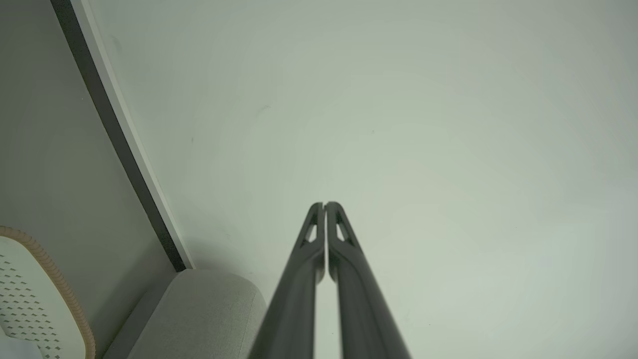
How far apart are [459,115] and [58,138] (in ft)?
2.667

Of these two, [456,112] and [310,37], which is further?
[456,112]

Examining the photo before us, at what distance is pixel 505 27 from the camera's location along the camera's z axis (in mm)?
426

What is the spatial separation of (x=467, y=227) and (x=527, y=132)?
0.290 meters

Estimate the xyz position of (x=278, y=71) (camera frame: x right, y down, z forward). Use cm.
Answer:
(-8.0, -23.2, 48.3)

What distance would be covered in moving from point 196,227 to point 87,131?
353mm

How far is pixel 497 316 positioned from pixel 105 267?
52.12 inches

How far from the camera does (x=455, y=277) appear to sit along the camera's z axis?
81.7 centimetres

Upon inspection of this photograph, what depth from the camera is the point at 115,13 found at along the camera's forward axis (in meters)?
0.432

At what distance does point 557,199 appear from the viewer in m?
0.621

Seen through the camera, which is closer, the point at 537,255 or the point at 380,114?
the point at 380,114

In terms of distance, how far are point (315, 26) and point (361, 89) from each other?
143 mm

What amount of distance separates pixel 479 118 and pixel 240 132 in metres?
0.532

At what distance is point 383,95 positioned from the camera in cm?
50.4

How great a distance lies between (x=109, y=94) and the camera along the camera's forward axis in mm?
505

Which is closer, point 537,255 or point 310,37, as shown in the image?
point 310,37

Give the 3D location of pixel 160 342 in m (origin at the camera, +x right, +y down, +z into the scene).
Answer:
(-0.340, 0.335, 0.503)

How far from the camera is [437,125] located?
1.753 ft

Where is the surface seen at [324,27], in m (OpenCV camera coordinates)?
(0.011, -0.294, 0.440)

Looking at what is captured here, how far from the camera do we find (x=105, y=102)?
0.515 m

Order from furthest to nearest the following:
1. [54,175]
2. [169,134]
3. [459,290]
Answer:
[459,290], [169,134], [54,175]

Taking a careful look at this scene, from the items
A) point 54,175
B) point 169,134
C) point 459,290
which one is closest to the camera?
point 54,175

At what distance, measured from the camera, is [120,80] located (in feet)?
1.639
